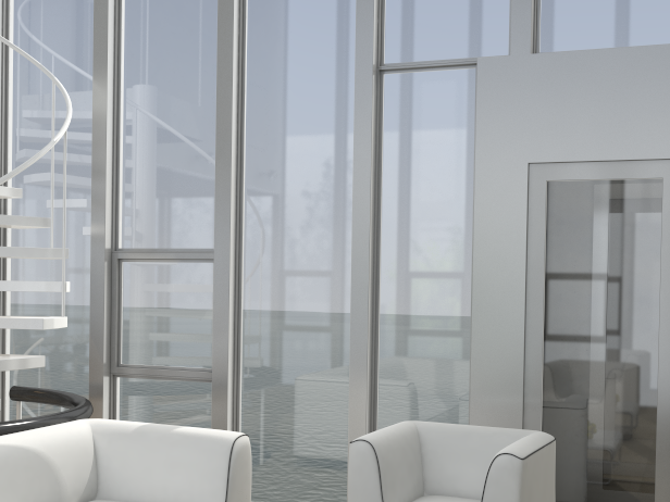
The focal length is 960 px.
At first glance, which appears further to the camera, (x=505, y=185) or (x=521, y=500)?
(x=505, y=185)

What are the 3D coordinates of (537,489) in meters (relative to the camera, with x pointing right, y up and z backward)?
(0.91, -1.07, -4.29)

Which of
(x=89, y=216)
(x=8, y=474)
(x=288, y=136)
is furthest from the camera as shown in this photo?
(x=89, y=216)

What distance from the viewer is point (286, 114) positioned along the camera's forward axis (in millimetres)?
6024

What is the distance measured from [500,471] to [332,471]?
76.0 inches

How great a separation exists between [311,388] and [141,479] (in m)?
1.65

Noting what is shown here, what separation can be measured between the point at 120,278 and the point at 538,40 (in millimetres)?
3045

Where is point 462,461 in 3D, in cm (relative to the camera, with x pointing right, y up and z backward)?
(63, -103, -468)

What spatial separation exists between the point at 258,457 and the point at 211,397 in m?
0.50

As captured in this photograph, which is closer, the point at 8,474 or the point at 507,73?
the point at 8,474

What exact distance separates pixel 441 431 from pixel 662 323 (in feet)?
4.42

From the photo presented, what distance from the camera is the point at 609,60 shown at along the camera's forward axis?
17.2 feet

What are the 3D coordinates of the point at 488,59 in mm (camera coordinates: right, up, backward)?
(861, 1070, -5478)

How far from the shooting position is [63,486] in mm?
4271

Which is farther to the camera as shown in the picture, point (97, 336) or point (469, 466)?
point (97, 336)

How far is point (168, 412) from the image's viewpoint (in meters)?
6.24

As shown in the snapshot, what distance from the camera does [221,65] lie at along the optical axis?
6071 millimetres

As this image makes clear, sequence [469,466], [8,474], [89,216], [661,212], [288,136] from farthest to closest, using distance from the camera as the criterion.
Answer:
[89,216], [288,136], [661,212], [469,466], [8,474]

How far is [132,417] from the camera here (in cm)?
633

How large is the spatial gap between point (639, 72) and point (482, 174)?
975 millimetres

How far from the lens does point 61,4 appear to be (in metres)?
6.65

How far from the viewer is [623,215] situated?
5.21m

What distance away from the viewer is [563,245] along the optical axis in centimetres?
532
